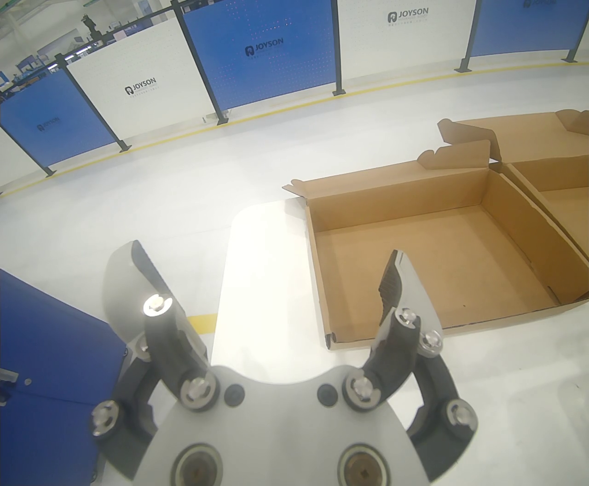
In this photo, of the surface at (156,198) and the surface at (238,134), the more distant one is the surface at (238,134).
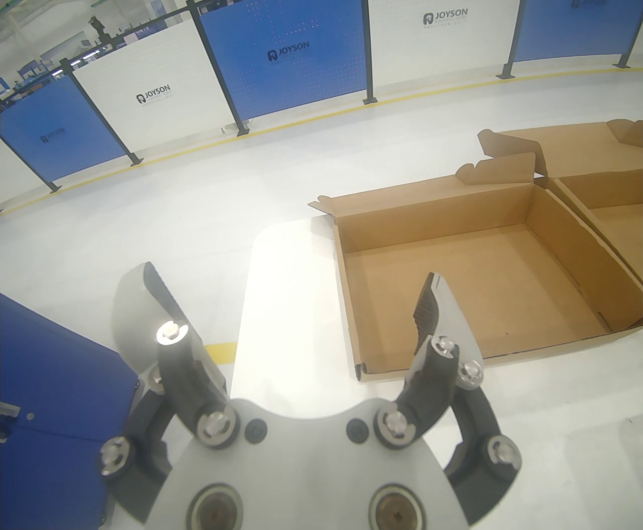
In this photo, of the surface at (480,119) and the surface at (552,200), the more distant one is the surface at (480,119).
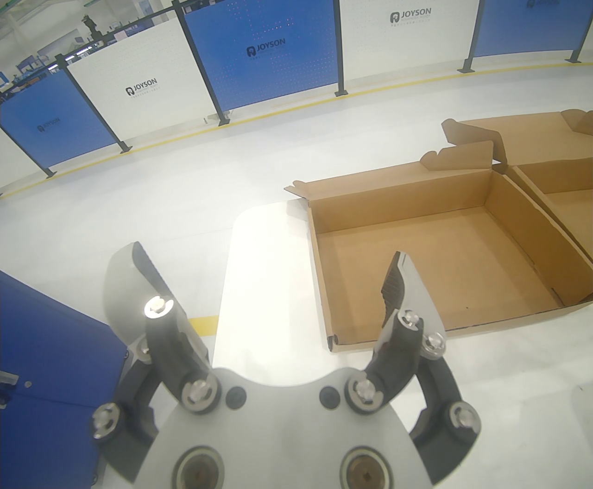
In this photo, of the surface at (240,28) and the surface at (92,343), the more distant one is the surface at (240,28).
